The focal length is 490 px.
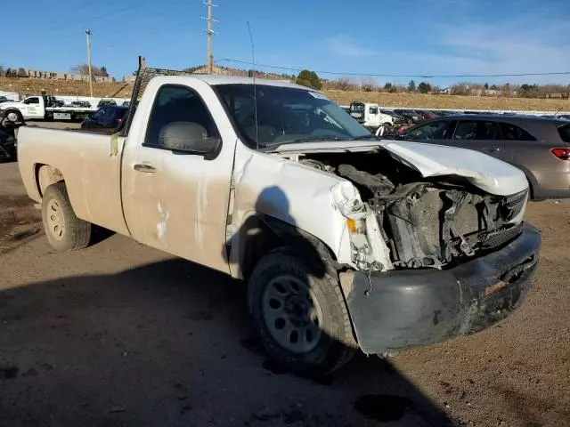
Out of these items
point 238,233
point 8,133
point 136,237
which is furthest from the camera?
point 8,133

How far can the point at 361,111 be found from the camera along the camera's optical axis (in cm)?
3241

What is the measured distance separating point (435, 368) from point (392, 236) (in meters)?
1.10

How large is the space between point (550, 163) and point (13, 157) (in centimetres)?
1341

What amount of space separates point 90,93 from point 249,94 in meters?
59.2

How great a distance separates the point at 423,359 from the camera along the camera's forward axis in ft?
11.8

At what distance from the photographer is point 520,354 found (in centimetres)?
371

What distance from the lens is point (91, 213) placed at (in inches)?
197

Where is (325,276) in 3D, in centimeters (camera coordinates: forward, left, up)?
(302, -25, -38)

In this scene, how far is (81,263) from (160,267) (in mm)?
897

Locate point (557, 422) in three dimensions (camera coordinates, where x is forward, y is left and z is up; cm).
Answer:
(291, -161, -123)

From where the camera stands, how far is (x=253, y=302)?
3.47m

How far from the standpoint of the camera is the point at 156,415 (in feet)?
9.43

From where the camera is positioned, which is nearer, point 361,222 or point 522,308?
point 361,222

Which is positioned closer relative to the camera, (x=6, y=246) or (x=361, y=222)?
(x=361, y=222)

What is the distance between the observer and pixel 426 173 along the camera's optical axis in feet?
10.0

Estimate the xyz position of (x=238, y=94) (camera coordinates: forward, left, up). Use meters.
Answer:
(4.05, 0.38, 0.98)

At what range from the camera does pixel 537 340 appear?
3.94 metres

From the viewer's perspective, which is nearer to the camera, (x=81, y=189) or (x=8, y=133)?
(x=81, y=189)

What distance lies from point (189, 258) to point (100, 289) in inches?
51.2

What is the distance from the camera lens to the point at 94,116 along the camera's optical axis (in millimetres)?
24203

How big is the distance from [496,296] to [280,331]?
4.69ft

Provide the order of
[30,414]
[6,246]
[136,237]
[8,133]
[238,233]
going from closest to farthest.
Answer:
[30,414]
[238,233]
[136,237]
[6,246]
[8,133]
